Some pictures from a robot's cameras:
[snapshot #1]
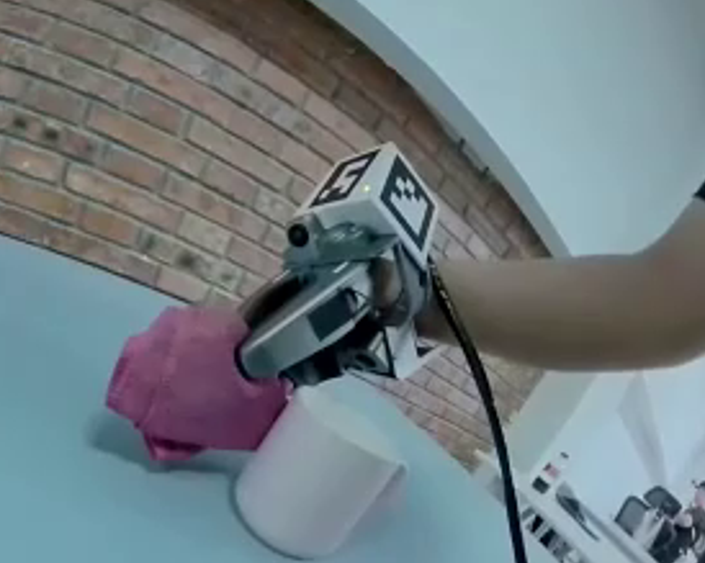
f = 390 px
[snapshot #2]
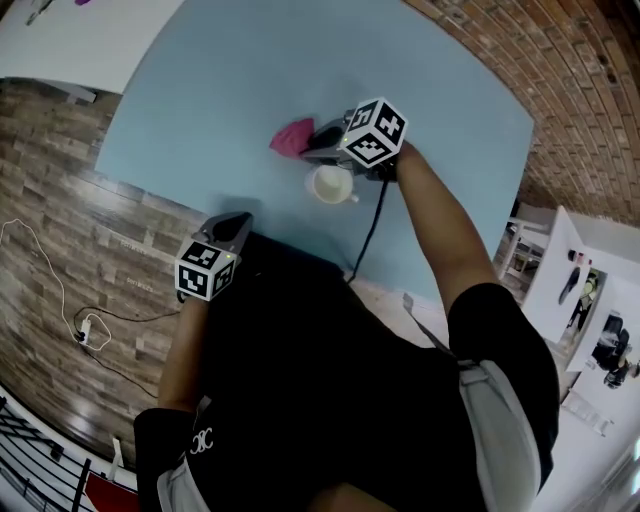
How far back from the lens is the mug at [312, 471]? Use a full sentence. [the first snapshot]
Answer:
The picture puts the mug at [312, 471] at a depth of 20.6 cm.
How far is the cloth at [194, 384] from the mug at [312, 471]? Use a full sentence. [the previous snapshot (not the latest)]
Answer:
The Euclidean distance from the cloth at [194, 384] to the mug at [312, 471] measures 8.5 cm.
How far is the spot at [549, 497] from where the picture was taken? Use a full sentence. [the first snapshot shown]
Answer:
The z-distance from the camera to the spot at [549, 497] is 111.0 cm.
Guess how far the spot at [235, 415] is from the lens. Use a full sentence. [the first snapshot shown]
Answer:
Along the camera's viewing axis, the spot at [235, 415] is 21.1 cm out.
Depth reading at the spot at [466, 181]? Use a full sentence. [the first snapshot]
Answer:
From the lens, the spot at [466, 181] is about 105.5 cm away.
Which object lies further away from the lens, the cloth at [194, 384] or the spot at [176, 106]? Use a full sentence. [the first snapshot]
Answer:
Measured from the camera, the farther of the cloth at [194, 384] and the spot at [176, 106] is the spot at [176, 106].
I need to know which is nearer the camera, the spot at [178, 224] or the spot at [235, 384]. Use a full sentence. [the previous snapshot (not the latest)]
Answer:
When the spot at [178, 224] and the spot at [235, 384] are compared by distance to the camera, the closer is the spot at [235, 384].
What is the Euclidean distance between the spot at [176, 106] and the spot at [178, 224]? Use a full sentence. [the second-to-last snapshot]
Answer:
The Euclidean distance from the spot at [176, 106] to the spot at [178, 224] measures 21.8 cm.
